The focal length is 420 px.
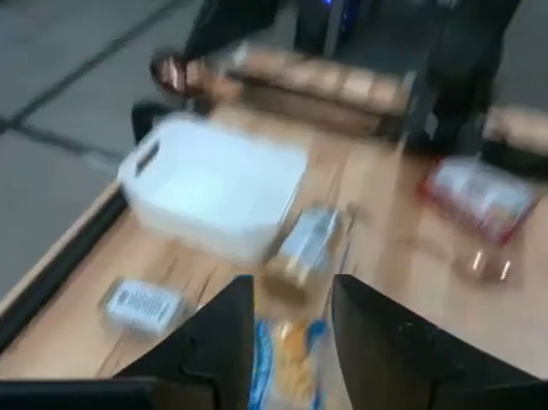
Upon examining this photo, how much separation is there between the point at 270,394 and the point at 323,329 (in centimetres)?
8.1

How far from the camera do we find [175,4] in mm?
3041

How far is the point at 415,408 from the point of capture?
6.3 cm

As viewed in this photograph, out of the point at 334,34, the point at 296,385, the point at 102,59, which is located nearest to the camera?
the point at 296,385

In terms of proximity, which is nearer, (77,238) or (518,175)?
(77,238)

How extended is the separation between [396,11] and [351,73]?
2274mm

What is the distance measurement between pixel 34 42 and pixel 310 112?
255.2cm

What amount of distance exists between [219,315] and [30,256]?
1.670m

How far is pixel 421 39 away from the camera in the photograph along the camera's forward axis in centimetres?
255.5

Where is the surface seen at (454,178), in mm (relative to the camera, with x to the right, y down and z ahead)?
(238, -35, 567)

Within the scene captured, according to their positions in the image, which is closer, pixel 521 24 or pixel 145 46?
pixel 145 46

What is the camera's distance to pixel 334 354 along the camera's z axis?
42.4 cm

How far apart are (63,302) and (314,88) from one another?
1.712 ft

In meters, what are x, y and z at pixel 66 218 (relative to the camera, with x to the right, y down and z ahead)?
(-0.814, 0.054, 1.626)

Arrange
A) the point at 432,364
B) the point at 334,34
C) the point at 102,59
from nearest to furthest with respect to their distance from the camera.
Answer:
the point at 432,364 < the point at 334,34 < the point at 102,59

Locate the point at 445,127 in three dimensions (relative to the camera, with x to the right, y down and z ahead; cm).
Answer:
(24.8, -11.2, 62.4)

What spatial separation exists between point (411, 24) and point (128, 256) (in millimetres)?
2668

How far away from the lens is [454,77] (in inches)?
22.12

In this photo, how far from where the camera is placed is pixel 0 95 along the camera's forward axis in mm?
2166

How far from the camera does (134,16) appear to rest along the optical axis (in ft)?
9.425

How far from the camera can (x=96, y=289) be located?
458mm

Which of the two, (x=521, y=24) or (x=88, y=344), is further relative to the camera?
(x=521, y=24)

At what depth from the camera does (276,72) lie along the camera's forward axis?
77.6 cm
